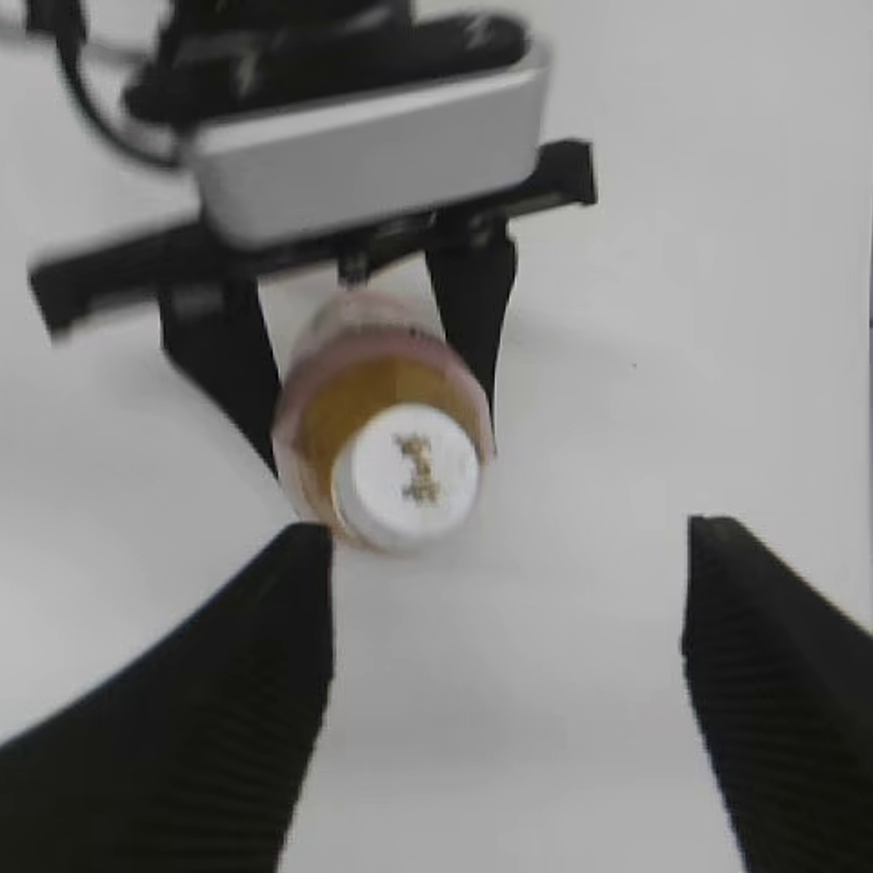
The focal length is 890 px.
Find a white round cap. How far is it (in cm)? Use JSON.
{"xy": [408, 471], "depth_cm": 19.1}
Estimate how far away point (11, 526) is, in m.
0.349
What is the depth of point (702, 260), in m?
0.537
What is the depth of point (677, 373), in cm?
51.7
